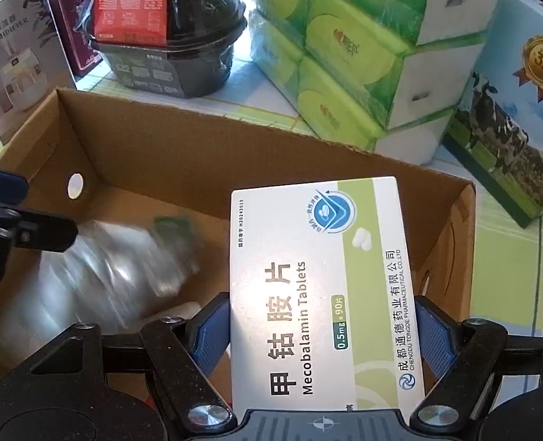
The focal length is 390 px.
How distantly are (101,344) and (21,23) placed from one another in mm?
456

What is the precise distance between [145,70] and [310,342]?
411 mm

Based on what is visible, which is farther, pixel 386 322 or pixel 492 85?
pixel 492 85

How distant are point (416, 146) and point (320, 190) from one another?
0.788ft

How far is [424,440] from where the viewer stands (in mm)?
50

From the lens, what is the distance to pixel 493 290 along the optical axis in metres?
0.316

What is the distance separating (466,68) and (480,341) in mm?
284

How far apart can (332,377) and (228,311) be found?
0.041m

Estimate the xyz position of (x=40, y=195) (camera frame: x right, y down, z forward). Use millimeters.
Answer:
(-204, -20, 302)

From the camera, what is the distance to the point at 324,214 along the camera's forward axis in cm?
14.1

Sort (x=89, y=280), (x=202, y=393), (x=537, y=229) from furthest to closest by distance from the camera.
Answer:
(x=537, y=229), (x=89, y=280), (x=202, y=393)

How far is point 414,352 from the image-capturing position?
11.7cm

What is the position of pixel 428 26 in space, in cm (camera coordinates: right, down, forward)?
(10.1, -13.0, 22.3)

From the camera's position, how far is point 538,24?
23.3 centimetres

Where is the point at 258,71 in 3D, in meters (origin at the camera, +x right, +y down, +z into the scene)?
(-0.020, -0.195, 0.491)

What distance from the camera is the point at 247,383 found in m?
0.123

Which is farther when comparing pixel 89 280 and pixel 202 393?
pixel 89 280

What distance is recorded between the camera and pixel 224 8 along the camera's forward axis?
378 mm

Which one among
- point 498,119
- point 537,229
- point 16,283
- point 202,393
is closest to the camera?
point 202,393

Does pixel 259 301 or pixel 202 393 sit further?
pixel 259 301

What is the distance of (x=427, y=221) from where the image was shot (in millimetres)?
264

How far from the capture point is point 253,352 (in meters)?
0.127

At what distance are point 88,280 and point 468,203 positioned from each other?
264mm
